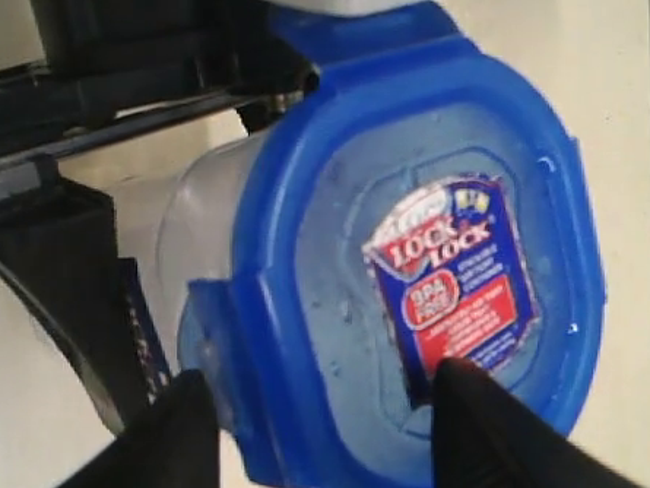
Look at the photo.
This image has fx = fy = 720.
1. Looking at this photo, what's the depth of the spot at (516, 465)? No need to be exact.
8 centimetres
2. Looking at this photo, what's the depth of the blue lid at (414, 278)? No need to be exact.
12 centimetres
3. Looking at this photo, what's the depth of the spot at (165, 167)? No need to be exact.
26 centimetres
